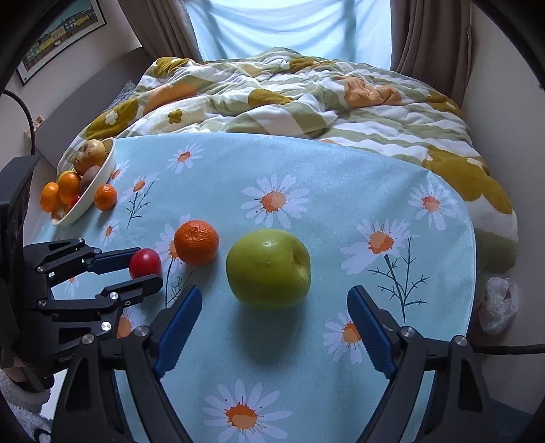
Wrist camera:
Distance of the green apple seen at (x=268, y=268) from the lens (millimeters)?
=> 108mm
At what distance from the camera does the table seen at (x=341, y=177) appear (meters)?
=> 0.188m
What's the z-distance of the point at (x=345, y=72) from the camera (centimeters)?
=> 65.2cm
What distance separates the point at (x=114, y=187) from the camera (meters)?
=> 0.253m
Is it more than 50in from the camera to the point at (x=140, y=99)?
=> no
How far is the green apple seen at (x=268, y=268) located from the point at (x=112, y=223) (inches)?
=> 9.4in
